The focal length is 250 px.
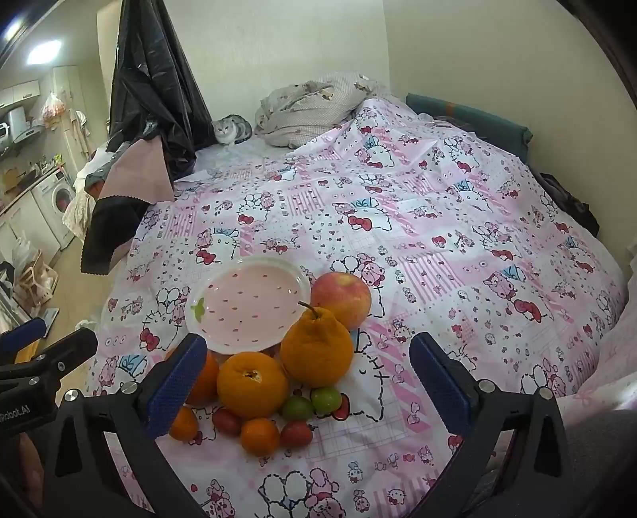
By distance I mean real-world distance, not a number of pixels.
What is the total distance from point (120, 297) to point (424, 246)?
1.995ft

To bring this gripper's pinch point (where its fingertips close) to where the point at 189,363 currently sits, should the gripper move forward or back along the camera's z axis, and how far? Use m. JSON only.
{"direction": "back", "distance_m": 0.040}

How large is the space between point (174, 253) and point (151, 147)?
1.560 feet

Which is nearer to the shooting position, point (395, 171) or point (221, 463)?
point (221, 463)

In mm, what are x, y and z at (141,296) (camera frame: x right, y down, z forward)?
(-329, 62, 398)

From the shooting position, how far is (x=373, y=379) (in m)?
0.264

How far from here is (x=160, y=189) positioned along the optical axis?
62.6 cm

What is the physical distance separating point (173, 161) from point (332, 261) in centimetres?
71.8

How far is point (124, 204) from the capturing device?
47.9cm

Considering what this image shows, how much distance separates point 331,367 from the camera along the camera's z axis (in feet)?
0.793

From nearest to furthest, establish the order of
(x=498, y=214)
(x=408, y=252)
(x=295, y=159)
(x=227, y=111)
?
(x=408, y=252), (x=498, y=214), (x=295, y=159), (x=227, y=111)

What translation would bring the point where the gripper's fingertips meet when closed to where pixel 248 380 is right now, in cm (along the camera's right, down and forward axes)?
(-6.3, 8.2, 9.8)

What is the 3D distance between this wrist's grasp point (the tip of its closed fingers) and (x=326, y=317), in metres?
0.120

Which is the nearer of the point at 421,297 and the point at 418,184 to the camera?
the point at 421,297

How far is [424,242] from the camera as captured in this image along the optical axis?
0.433 m

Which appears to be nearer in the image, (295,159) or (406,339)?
(406,339)

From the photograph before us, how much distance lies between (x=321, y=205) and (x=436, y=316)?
0.371 m

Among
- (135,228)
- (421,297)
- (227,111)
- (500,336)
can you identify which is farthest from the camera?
(227,111)

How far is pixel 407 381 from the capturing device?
253 mm

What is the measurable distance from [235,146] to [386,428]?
141.1 centimetres

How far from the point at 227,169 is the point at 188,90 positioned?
72.2 centimetres

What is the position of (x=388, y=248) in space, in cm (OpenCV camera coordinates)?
(14.5, -3.0, 42.7)

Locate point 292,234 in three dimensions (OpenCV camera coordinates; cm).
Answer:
(-3.5, -6.4, 51.2)

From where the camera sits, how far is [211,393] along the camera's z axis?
0.802 feet

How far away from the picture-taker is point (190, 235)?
54.0cm

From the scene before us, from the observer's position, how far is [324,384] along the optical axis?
9.72 inches

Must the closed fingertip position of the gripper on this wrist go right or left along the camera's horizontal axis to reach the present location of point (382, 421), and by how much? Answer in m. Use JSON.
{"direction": "right", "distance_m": 0.080}
